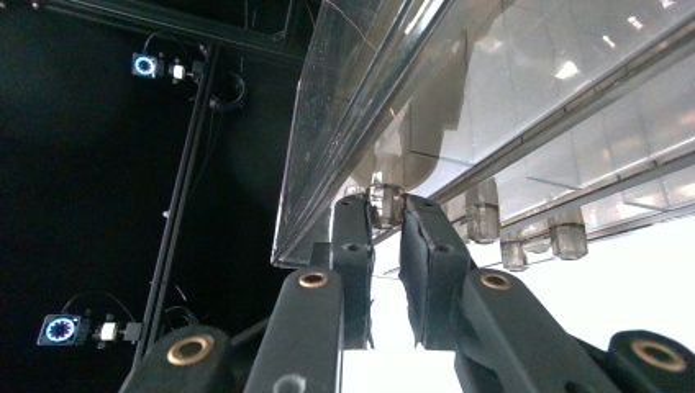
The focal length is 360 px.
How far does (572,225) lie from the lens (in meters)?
0.102

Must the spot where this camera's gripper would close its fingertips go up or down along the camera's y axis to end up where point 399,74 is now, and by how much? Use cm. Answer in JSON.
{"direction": "up", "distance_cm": 3.0}

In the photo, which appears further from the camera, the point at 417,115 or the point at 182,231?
the point at 182,231

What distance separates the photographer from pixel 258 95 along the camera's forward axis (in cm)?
125.4

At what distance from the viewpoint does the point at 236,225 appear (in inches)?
43.71

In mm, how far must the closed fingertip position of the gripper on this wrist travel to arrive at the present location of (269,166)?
1129

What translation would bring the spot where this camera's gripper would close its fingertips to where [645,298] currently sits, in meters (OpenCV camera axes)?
(0.087, 0.026, 0.001)

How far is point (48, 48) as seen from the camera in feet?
3.475

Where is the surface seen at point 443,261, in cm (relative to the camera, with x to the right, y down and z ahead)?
(1.9, 1.3, 7.2)

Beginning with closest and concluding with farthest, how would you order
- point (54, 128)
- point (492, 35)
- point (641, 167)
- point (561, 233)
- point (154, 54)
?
1. point (492, 35)
2. point (641, 167)
3. point (561, 233)
4. point (54, 128)
5. point (154, 54)

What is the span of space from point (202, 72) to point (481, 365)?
4.283ft

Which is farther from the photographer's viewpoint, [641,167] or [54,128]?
[54,128]

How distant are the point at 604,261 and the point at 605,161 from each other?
0.063 metres

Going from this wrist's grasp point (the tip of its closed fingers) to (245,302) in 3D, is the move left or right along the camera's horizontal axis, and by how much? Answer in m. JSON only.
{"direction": "left", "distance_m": 0.312}

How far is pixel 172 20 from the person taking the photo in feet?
3.748

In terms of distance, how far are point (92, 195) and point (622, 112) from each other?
120.4 centimetres

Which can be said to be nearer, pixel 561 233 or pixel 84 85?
pixel 561 233

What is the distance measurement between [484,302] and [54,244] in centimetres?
117.9

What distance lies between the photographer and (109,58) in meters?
1.116

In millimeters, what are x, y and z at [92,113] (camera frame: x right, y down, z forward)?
(-760, -247, 1055)

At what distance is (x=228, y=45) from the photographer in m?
1.196

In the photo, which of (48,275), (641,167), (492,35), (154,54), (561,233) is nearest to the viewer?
(492,35)

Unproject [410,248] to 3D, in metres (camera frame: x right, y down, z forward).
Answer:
(0.015, 0.012, 0.085)

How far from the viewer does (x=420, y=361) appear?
24.0 cm

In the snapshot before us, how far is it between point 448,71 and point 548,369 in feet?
0.163

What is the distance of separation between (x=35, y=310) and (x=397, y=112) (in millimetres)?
1156

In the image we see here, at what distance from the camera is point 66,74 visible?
3.472 ft
